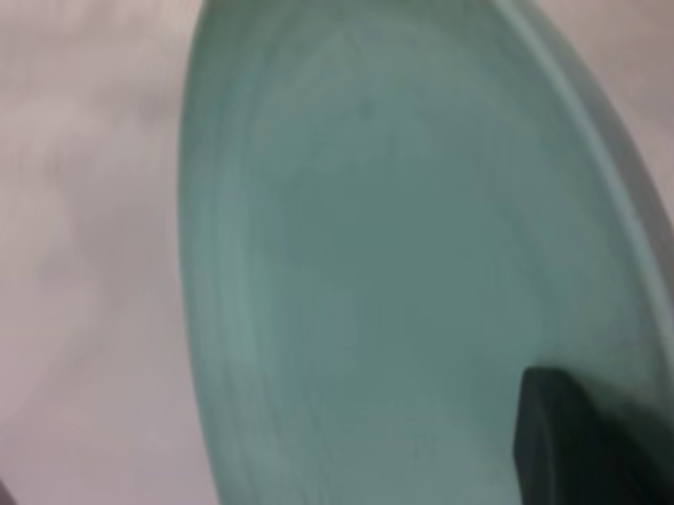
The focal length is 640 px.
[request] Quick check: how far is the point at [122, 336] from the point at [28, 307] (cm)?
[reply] 7.5 centimetres.
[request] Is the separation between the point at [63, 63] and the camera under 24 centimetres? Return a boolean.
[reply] False
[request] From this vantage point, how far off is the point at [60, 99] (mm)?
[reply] 436 millimetres.
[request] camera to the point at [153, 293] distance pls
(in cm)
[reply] 34.9 centimetres.
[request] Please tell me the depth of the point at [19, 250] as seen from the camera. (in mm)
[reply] 401 millimetres.
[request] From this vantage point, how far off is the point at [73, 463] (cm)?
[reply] 32.8 centimetres.
